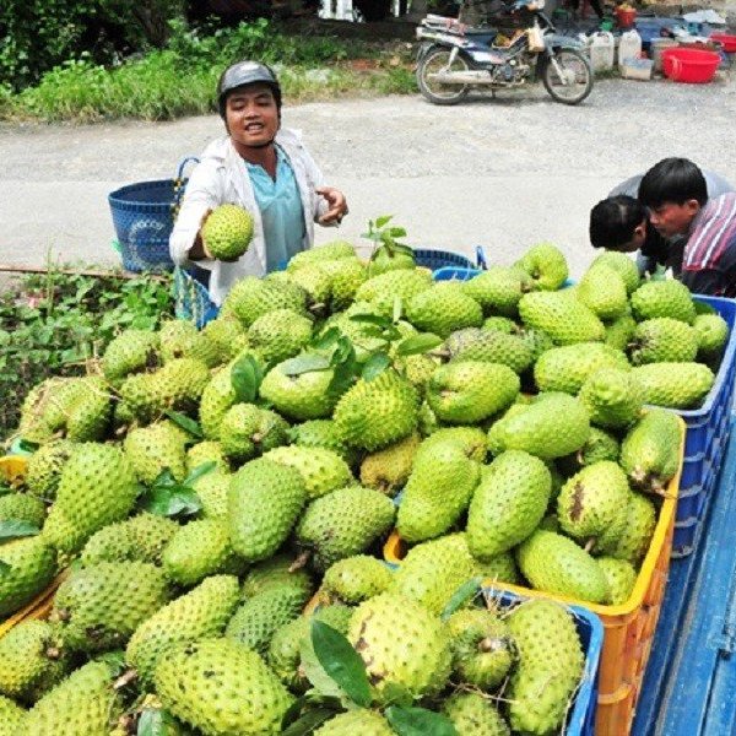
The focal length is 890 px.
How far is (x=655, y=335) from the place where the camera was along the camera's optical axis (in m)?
2.43

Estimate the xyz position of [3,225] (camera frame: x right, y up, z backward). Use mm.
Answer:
(-3024, 1184, -7414)

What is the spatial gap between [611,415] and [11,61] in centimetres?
1150

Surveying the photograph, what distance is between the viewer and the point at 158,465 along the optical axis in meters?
2.12

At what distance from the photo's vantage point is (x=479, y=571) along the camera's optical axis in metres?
1.81

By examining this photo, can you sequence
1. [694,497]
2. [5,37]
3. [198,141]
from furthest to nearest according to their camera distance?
[5,37] → [198,141] → [694,497]

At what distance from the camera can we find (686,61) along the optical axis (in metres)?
12.2

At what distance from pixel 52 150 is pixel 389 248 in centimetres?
777

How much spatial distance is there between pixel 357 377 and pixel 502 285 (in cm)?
60

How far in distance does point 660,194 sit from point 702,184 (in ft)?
0.53

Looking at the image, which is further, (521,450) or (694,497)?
(694,497)

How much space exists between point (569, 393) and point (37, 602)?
1320mm

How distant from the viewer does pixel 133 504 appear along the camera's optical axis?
201 cm

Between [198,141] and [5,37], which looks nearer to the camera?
[198,141]

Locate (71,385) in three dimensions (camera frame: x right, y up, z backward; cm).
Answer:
(-81, -5, -244)

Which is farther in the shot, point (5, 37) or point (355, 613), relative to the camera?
point (5, 37)

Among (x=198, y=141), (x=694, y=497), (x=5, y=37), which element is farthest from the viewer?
(x=5, y=37)

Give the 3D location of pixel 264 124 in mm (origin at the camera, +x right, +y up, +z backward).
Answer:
(-443, 1041, -3824)

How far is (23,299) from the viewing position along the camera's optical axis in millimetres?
5738

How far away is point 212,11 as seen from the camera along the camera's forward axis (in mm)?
14312

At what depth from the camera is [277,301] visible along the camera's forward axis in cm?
255

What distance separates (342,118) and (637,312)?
339 inches

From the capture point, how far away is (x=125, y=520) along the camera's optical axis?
197 cm
